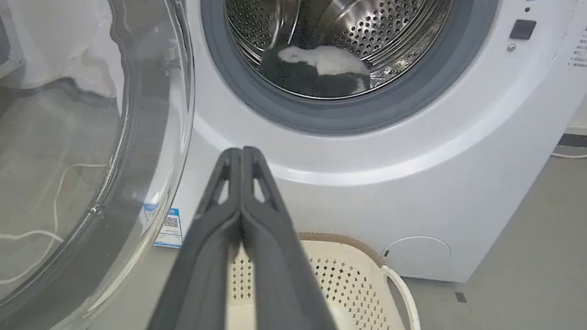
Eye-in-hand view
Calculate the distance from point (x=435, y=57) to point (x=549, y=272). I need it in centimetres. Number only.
56.9
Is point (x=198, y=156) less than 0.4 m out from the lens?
No.
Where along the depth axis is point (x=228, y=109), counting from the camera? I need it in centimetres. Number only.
49.1
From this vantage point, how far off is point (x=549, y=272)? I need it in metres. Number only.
0.768
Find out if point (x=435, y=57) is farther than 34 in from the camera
No.
